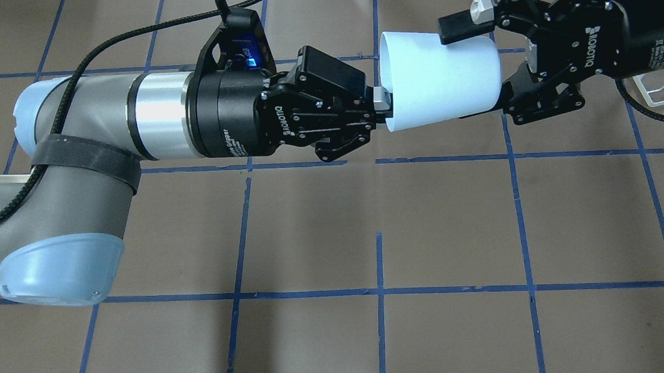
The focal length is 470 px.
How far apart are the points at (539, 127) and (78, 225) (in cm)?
77.9
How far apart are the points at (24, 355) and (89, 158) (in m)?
0.618
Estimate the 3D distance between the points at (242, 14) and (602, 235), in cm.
68.7
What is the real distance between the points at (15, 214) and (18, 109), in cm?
9.6
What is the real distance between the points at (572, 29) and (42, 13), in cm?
120.0
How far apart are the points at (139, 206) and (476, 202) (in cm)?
61.4
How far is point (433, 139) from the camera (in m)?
0.899
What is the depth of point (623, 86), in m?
0.910
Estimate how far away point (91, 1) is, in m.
1.098
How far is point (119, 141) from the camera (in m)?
0.386
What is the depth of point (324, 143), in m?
0.436
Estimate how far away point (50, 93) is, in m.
0.385
